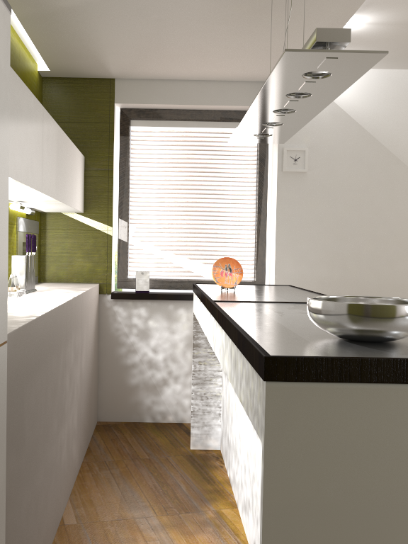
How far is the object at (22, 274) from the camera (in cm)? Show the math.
Edge pixels: (23, 255), (25, 293)
Actual size ≈ 22.7 cm
Size in the image = √((25 - 23)² + (293 - 255)²) = 38 px
Focal length ≈ 630 px
Distance = focal length · actual size / size in the image = 630 · 22.7 / 38 = 376.3 cm
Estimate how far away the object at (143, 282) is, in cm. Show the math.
Edge pixels: (142, 271), (142, 292)
Actual size ≈ 17.0 cm
Size in the image = 292 - 271 = 21 px
Distance = focal length · actual size / size in the image = 630 · 17.0 / 21 = 510.0 cm
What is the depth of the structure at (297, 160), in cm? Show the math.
Edge pixels: (295, 147), (295, 171)
Actual size ≈ 18.5 cm
Size in the image = 171 - 147 = 24 px
Distance = focal length · actual size / size in the image = 630 · 18.5 / 24 = 485.6 cm
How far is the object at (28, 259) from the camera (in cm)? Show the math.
Edge pixels: (28, 234), (27, 292)
Actual size ≈ 34.3 cm
Size in the image = √((28 - 27)² + (292 - 234)²) = 58 px
Distance = focal length · actual size / size in the image = 630 · 34.3 / 58 = 372.6 cm
